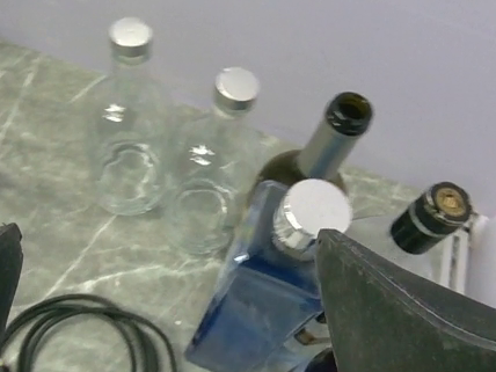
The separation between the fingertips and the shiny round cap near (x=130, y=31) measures 27.9 centimeters.
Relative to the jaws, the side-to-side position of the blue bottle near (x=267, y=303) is 5.5 centimeters to the right.
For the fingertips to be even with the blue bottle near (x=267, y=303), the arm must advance 5.5 centimeters.
